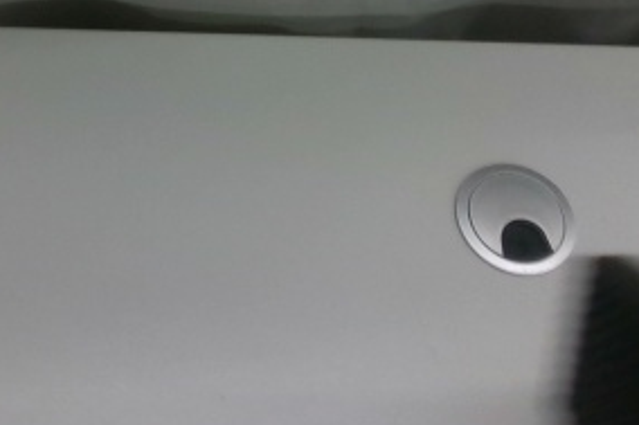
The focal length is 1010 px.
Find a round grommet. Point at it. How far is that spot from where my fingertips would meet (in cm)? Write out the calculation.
Where the fingertips would meet: pixel (279, 342), depth ~ 11.9 cm
Round grommet: pixel (514, 210), depth ~ 47.4 cm
Ahead = object depth - fingertip depth = 47.4 - 11.9 = 35.5 cm
Right of the fingertips ~ 13.1 cm
Down from the fingertips ~ 3.4 cm
Total distance = sqrt(ahead**2 + right**2 + down**2) = sqrt(35.5**2 + 13.1**2 + 3.4**2) = 38.0 cm
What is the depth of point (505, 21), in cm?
58.3
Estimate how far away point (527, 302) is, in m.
0.450
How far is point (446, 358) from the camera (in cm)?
43.2
